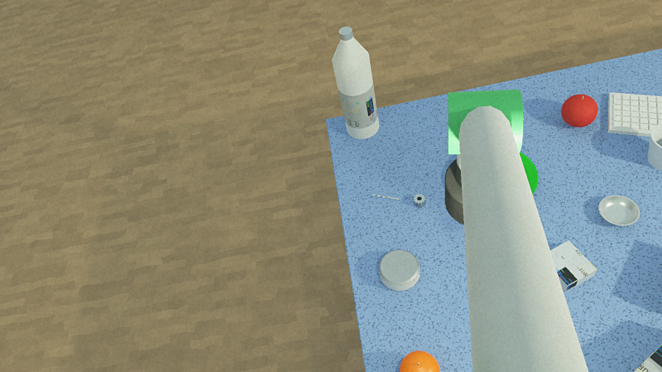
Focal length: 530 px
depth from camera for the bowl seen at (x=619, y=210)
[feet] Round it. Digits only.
4
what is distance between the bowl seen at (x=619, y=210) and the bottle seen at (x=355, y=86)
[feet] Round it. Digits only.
2
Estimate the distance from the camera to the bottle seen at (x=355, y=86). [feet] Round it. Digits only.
4
